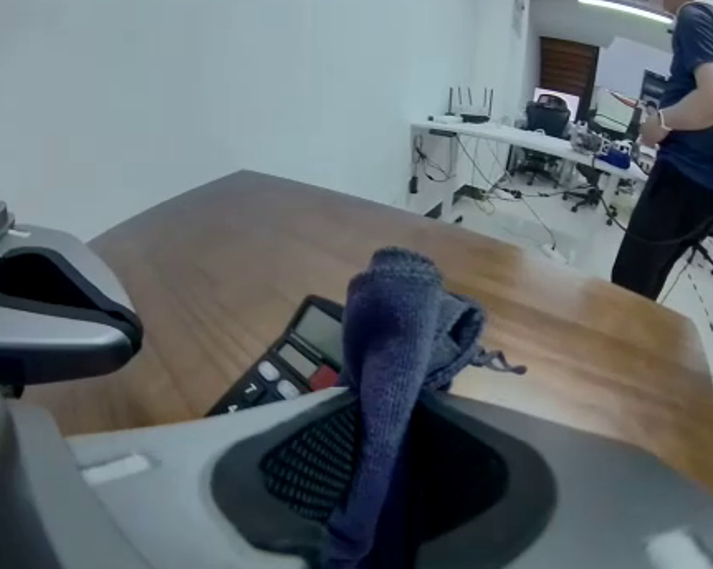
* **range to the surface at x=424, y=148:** 49.7 inches
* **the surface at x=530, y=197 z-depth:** 84.9 inches
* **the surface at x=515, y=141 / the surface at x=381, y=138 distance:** 25.8 inches
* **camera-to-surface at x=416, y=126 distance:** 46.3 inches
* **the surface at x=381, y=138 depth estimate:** 41.6 inches
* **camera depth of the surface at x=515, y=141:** 36.8 inches
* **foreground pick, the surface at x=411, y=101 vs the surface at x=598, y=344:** The surface at x=598, y=344
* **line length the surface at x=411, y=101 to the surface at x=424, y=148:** 10.7 inches
